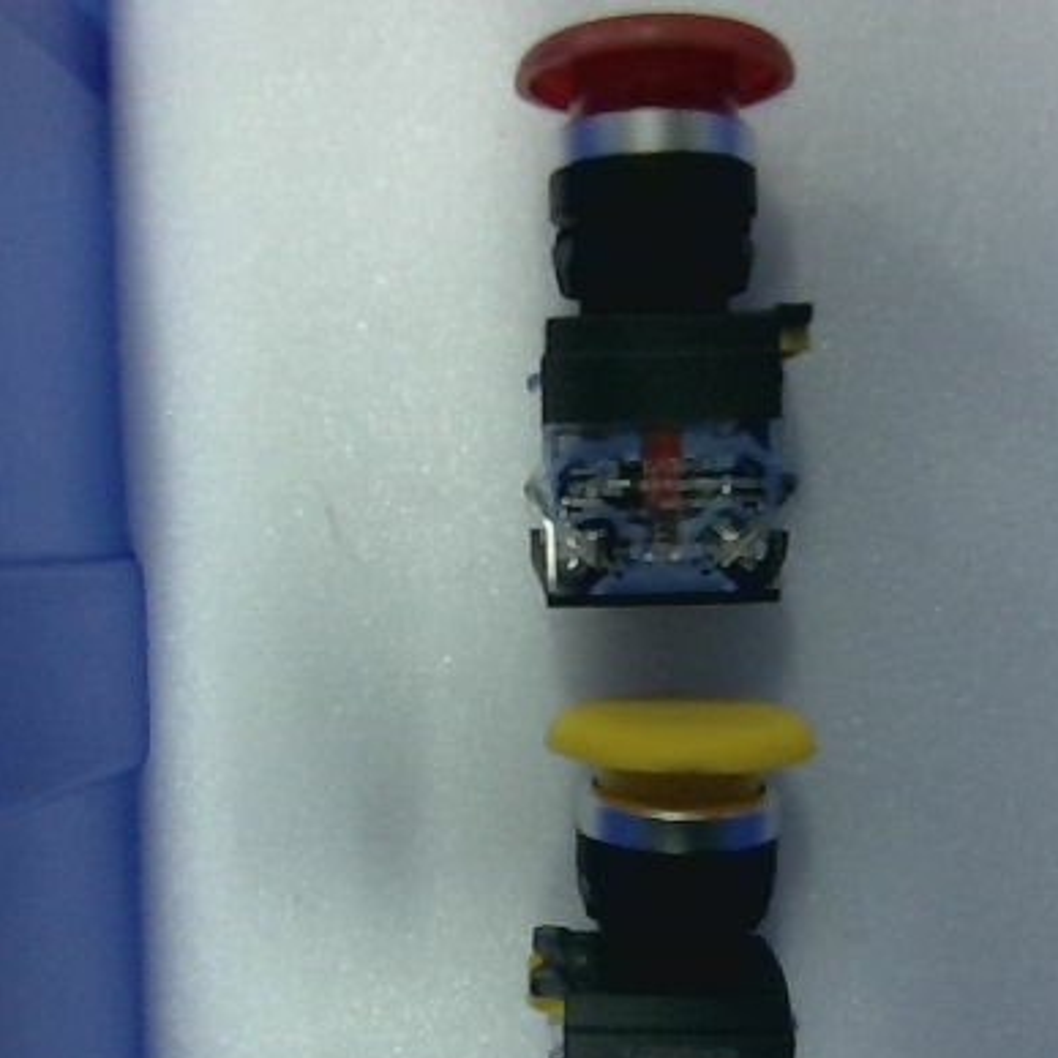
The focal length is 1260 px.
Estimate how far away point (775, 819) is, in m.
0.18
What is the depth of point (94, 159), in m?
0.19
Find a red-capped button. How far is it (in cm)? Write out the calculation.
Location: (633, 61)
Opposite edges: (519, 65), (791, 60)
Size in the image = √((791 − 519)² + (65 − 60)²) = 272 px
Actual size ≈ 3.6 cm
Depth = focal length × actual size / size in the image = 1260 × 3.6 / 272 = 16.7 cm
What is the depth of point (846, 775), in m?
0.20
